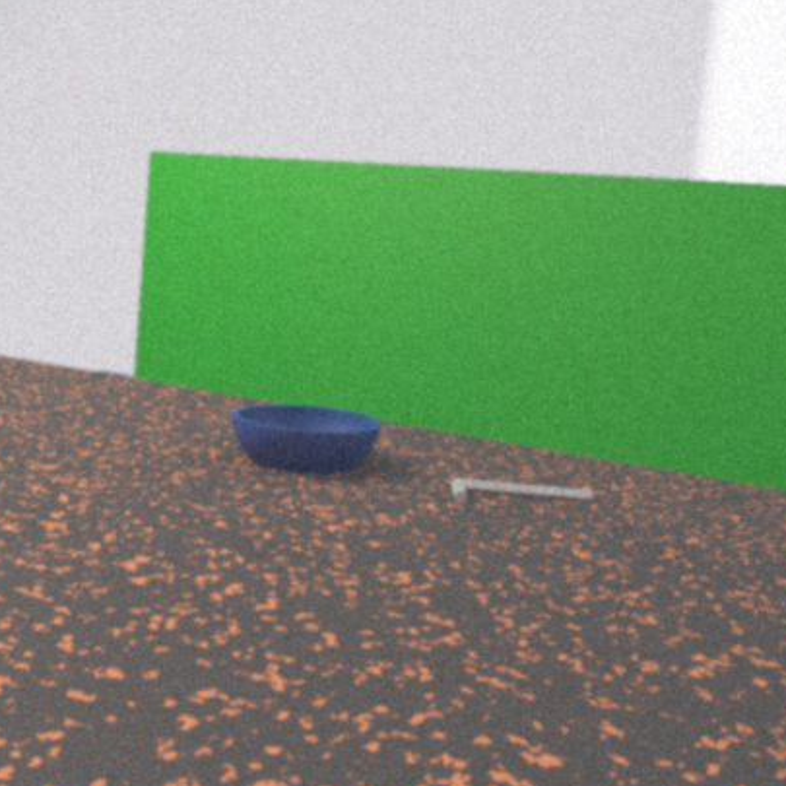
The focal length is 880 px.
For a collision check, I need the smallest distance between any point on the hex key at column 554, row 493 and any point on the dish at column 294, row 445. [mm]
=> 60 millimetres
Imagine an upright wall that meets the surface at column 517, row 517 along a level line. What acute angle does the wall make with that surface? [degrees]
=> 90 degrees
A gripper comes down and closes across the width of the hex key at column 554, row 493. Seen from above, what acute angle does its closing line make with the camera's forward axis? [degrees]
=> 1 degree
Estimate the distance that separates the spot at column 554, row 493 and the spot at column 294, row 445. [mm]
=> 164 millimetres
